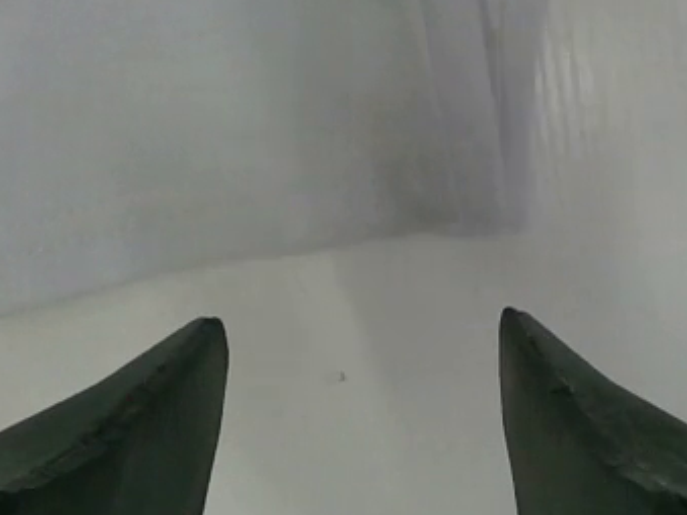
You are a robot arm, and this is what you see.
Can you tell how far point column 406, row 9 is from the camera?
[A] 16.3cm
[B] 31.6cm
A
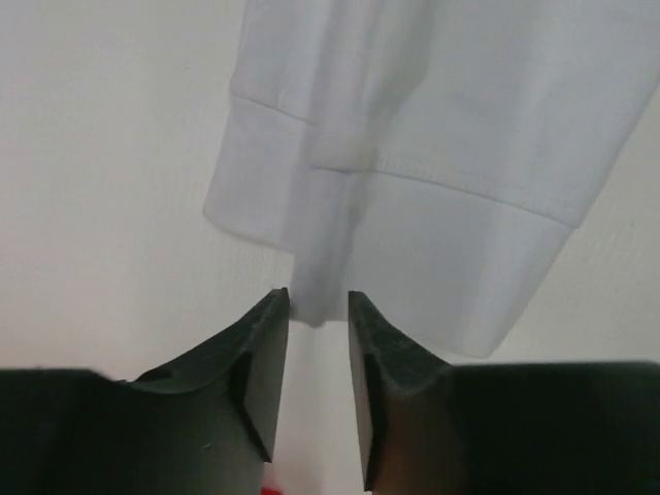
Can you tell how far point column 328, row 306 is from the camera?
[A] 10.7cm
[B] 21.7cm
B
